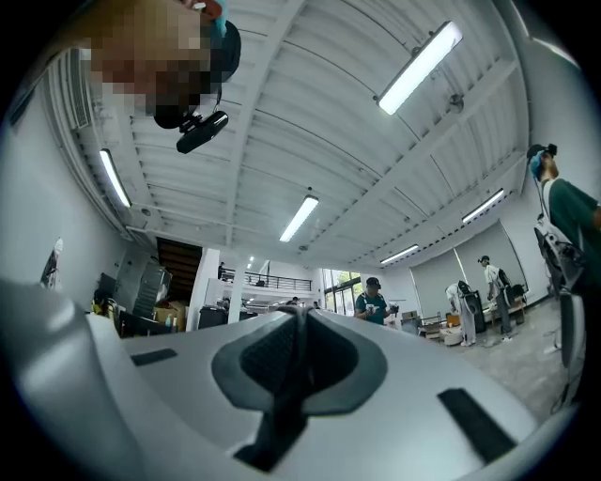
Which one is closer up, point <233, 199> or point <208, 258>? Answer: point <233, 199>
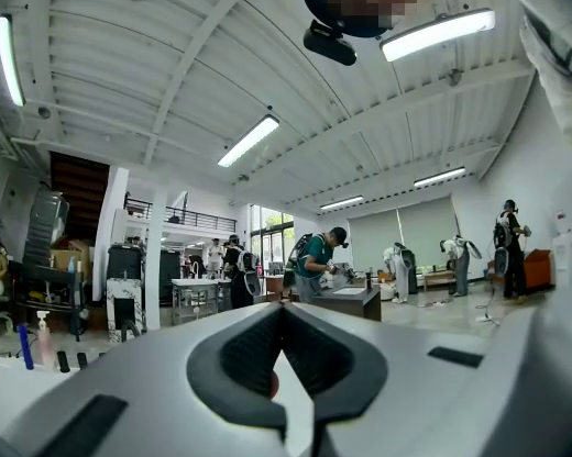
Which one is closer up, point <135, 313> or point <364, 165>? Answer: point <135, 313>
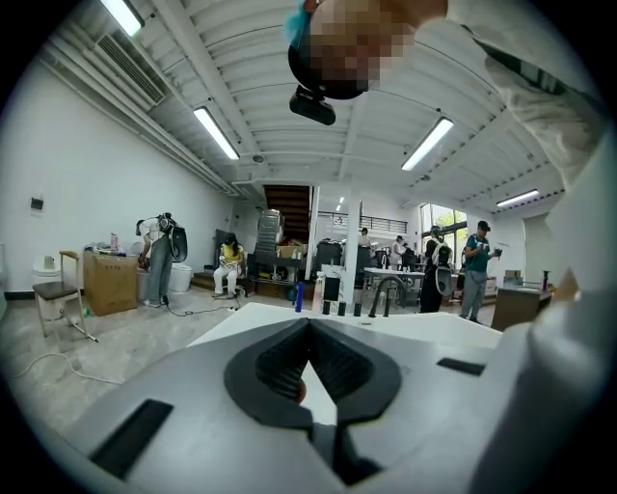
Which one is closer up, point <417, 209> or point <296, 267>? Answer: point <296, 267>
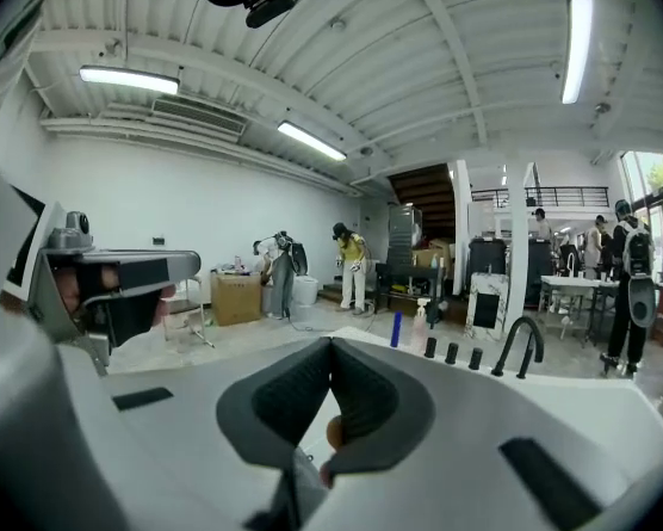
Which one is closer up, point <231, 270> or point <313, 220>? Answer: point <231, 270>
